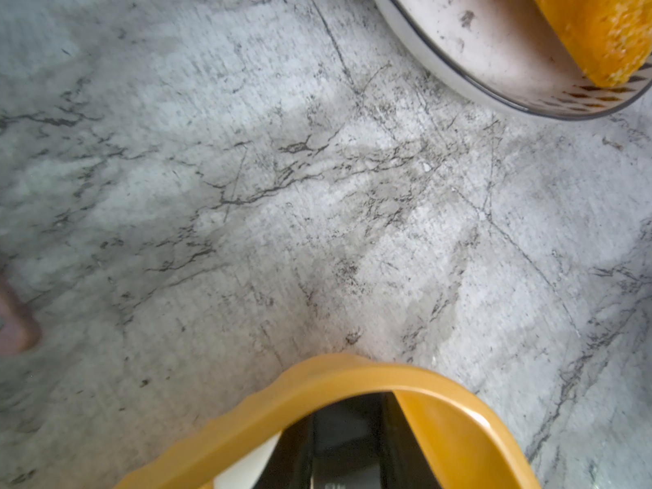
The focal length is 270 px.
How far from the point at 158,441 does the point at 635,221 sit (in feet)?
0.932

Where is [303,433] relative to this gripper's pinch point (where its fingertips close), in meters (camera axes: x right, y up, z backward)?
(-0.012, 0.006, 0.024)

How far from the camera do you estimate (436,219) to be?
0.138 m

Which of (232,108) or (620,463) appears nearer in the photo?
(232,108)

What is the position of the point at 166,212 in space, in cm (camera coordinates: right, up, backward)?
(-6.5, 1.2, -11.6)

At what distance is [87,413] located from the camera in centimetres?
10.6

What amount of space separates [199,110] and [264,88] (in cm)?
3.0

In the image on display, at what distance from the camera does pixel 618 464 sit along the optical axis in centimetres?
14.7

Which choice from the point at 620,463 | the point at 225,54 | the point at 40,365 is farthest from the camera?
the point at 620,463

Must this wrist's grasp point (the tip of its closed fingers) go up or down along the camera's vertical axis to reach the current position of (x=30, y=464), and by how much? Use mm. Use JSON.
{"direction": "down", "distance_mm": 21}

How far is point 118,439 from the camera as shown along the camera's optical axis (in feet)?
0.352

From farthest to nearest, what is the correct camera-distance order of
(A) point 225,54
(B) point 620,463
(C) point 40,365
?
(B) point 620,463 → (A) point 225,54 → (C) point 40,365

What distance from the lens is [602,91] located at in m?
0.133

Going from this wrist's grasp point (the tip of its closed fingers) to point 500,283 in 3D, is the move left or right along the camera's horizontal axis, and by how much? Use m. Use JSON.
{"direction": "right", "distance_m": 0.089}

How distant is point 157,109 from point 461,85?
0.129 meters

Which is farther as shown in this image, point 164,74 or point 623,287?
point 623,287

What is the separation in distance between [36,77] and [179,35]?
0.178 ft

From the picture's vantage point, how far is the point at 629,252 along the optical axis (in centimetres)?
16.1

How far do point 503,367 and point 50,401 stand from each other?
0.198 meters

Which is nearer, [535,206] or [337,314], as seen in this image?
[337,314]

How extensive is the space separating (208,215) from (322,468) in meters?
0.095

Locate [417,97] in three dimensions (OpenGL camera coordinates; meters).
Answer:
(0.049, 0.072, -0.142)

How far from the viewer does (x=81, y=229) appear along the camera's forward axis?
0.363 feet

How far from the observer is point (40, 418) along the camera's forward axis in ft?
0.340

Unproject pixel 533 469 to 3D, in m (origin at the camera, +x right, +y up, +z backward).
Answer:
(0.111, -0.113, -0.137)

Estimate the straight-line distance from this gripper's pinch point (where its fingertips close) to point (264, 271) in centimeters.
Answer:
5.9

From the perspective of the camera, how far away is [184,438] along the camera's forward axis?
110 mm
